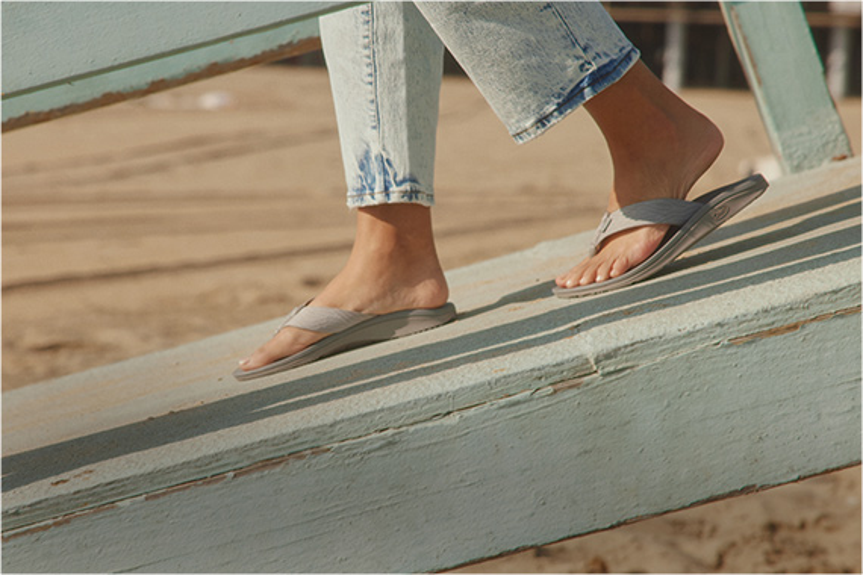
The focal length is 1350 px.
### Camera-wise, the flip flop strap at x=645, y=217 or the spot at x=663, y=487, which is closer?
the spot at x=663, y=487

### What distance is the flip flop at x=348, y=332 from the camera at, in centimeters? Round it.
150 centimeters

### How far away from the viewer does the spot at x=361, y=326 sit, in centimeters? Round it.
150 centimeters

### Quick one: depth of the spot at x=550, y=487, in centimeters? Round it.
122 centimeters

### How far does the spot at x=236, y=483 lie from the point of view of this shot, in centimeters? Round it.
121 centimeters

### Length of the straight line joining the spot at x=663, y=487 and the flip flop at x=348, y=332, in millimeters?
426 millimeters

